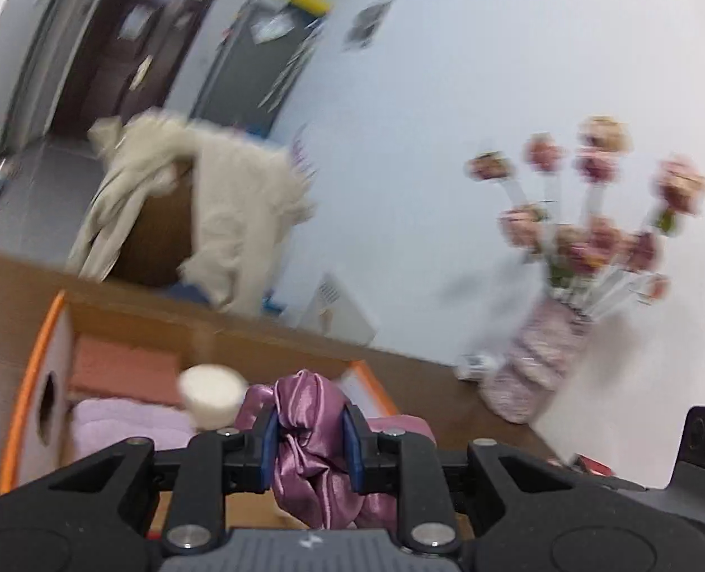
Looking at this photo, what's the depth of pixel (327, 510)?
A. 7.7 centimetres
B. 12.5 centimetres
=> B
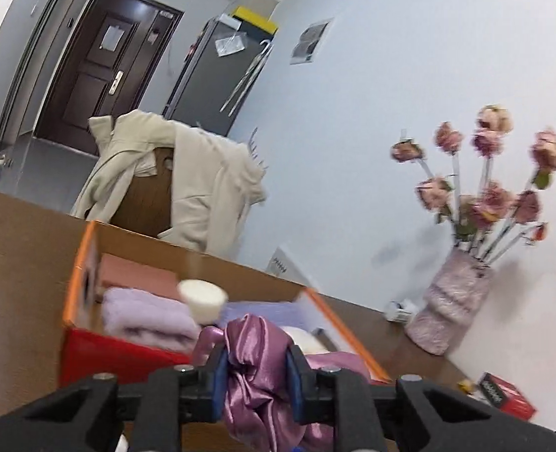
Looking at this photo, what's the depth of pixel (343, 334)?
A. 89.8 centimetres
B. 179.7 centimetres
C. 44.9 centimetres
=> C
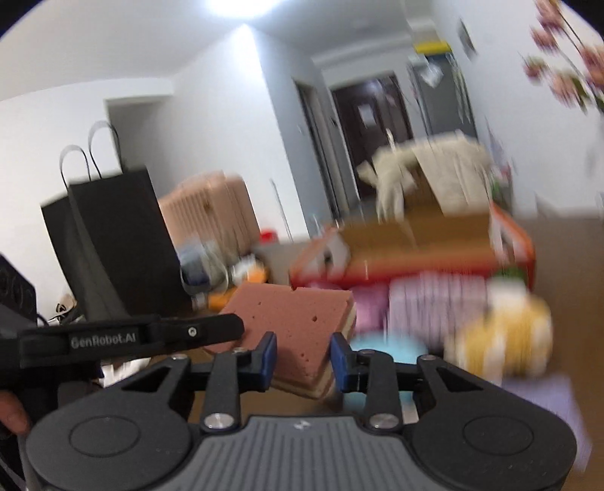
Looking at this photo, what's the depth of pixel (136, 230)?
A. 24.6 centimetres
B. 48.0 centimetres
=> B
